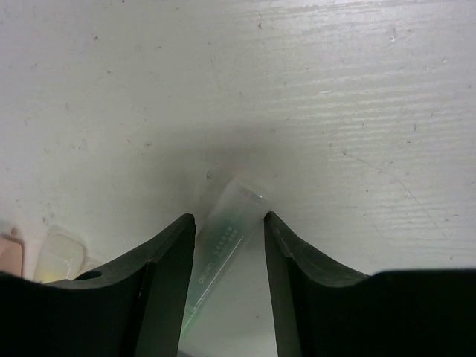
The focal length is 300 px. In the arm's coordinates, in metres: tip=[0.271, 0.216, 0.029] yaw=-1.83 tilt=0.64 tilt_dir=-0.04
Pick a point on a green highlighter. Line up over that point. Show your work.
Green highlighter: pixel (240, 208)
Going straight down, the gripper lands at: (230, 216)
Error right in the picture ≈ 0.005 m
Error up in the picture ≈ 0.004 m
Picture right, in the arm's axes = (cos(yaw), sin(yaw)) = (cos(-1.83), sin(-1.83)) = (-0.256, -0.967)
Picture up, in the arm's axes = (-sin(yaw), cos(yaw)) = (0.967, -0.256)
Move = error right × picture right + error up × picture up = 0.005 × (-0.256, -0.967) + 0.004 × (0.967, -0.256) = (0.003, -0.006) m
Target = tip + move = (0.271, 0.216) + (0.003, -0.006) = (0.274, 0.210) m
Distance to move = √(0.003² + (-0.006)²) = 0.007 m
Already lined up (within 0.02 m)? 0.007 < 0.02, so yes
